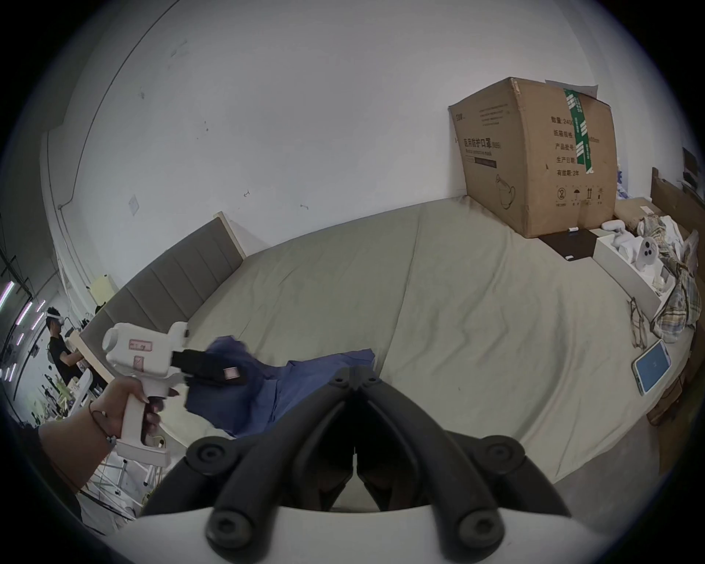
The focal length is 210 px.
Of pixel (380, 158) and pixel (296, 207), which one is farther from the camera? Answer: pixel (296, 207)
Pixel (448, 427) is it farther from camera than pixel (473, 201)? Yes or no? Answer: no
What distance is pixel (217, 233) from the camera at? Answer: 45.3in
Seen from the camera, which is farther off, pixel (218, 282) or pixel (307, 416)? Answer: pixel (218, 282)
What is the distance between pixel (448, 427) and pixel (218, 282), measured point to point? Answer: 51.5in
